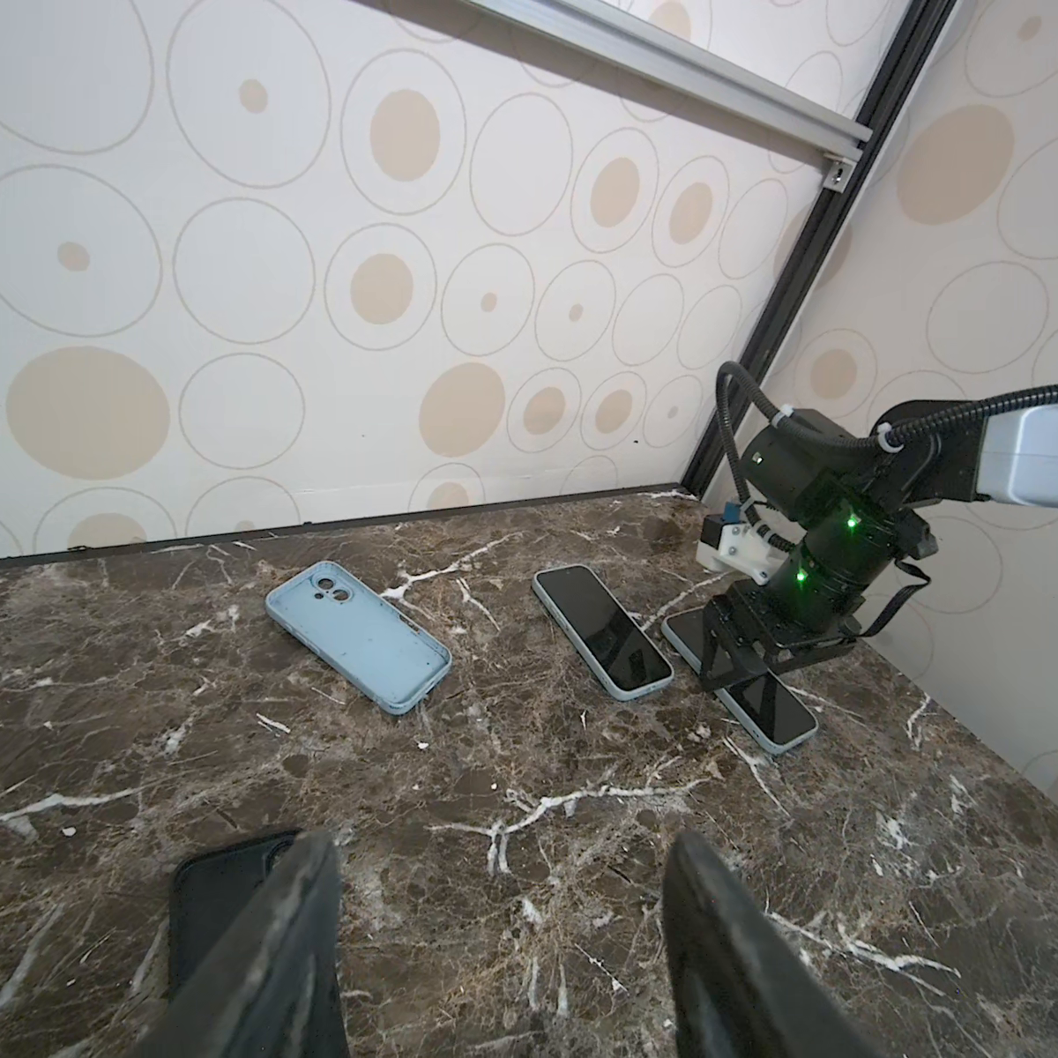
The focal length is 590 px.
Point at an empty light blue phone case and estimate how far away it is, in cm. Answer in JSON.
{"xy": [361, 637], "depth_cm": 47.7}
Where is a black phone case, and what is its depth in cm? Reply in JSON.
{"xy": [209, 906], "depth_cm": 31.2}
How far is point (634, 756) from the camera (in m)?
0.465
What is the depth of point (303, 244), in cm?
46.7
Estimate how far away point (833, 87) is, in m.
0.634
